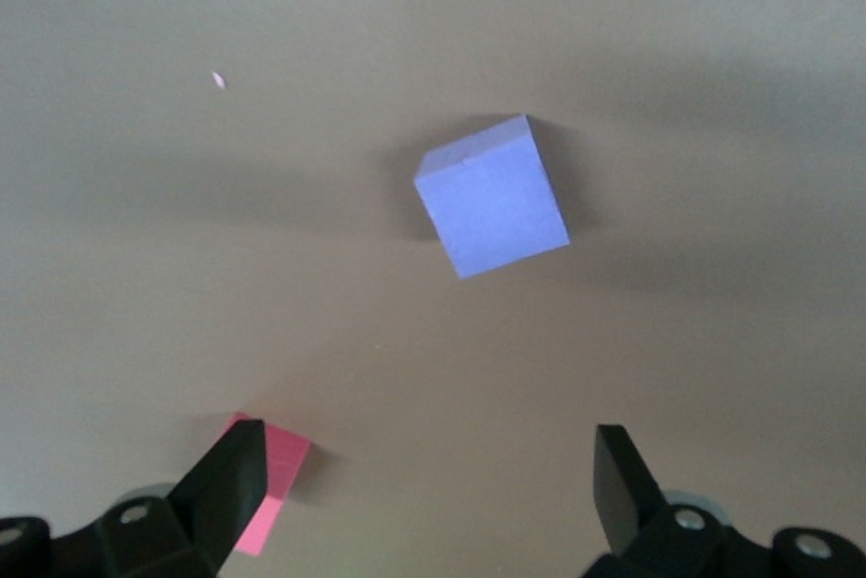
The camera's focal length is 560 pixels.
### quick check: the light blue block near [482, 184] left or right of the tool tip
right

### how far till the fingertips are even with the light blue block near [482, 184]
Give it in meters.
About 0.120 meters, forward only.

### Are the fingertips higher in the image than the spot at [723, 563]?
Yes.

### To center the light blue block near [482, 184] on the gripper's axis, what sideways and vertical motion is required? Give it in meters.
You'd move 0.018 meters right and 0.080 meters up.

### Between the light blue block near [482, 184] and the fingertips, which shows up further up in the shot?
In the shot, the light blue block near [482, 184] appears further up.

